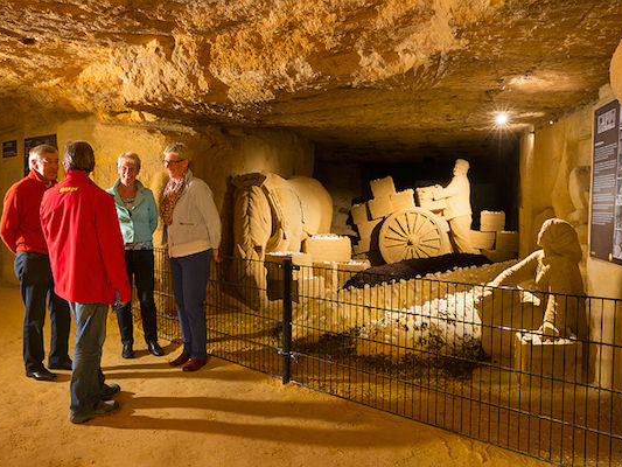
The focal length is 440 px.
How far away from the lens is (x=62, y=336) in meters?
3.50

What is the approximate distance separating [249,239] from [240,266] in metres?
0.46

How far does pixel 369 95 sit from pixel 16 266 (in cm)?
319

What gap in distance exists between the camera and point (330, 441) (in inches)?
102

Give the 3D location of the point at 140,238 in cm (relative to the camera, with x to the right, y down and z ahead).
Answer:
(-142, 4, 364)

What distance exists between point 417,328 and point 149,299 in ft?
8.99

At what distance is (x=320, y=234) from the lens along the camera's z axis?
8.30m

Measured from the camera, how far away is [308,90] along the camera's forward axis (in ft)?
12.7

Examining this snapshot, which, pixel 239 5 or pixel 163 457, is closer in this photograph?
pixel 163 457

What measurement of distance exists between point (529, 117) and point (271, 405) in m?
4.30

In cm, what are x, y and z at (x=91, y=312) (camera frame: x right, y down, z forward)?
(-129, 46, 257)

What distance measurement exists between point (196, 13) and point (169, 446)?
9.08ft

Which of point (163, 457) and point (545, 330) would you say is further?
point (545, 330)

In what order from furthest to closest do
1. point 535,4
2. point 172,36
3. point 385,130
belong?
point 385,130 → point 172,36 → point 535,4

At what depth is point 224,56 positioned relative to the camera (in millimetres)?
3487

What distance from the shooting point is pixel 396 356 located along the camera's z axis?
14.7 feet

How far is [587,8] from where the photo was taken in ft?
7.83

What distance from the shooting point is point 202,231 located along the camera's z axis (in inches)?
134

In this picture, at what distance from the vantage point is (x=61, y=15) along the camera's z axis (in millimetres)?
2970

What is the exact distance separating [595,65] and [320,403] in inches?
121

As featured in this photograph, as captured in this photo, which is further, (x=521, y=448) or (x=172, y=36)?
(x=172, y=36)

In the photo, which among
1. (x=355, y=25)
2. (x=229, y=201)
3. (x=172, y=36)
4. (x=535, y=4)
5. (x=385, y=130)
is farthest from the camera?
(x=385, y=130)

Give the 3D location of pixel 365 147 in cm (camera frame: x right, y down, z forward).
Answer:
(113, -177, 920)
